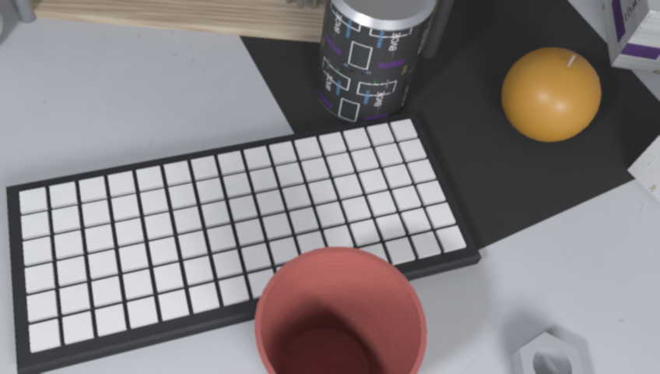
Please tell me the depth of the keyboard seen at <216, 234> as seen from the camera. I need it in m. Round it. Tell me briefly.
Answer:
It's 0.43 m away.
How distant is the can seen at <370, 55> from the keyboard seen at <216, 234>, in m? Round it. Tell me briefly.
Answer:
roughly 0.16 m
From the camera, how far is the can seen at <370, 55>, in m? Round it. Tell me briefly.
Answer:
Roughly 0.44 m from the viewpoint.
